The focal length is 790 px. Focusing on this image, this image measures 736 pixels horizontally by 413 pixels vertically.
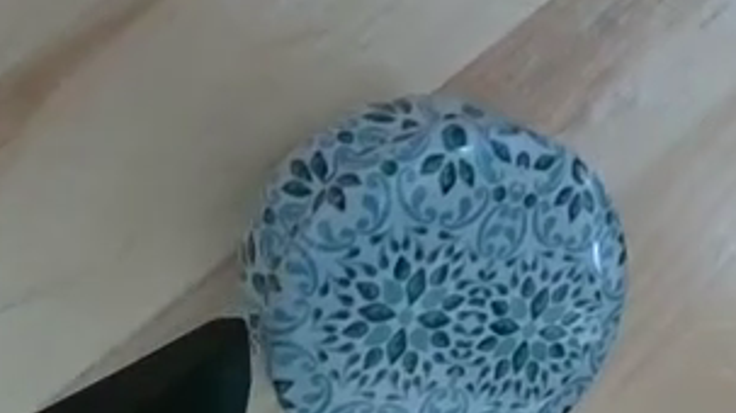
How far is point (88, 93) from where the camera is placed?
0.128 metres

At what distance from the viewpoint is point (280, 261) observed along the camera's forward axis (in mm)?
115

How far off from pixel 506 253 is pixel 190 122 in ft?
0.187

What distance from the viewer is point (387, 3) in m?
0.140

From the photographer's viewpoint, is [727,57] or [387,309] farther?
[727,57]

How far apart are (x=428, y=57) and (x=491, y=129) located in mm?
34

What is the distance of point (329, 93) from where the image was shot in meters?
0.141

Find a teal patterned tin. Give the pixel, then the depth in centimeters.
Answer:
(436, 285), 11.8 centimeters

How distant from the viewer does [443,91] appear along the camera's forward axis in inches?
5.85

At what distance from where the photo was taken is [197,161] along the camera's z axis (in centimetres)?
13.7

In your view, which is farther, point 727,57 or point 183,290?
point 727,57

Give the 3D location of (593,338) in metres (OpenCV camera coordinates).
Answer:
(0.038, 0.022, 0.131)

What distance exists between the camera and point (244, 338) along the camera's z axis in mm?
106

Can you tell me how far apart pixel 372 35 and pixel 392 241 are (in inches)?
1.74

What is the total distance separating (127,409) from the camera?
0.079m

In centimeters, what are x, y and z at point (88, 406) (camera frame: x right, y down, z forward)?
(-2.7, 2.0, 8.0)

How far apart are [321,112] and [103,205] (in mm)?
40
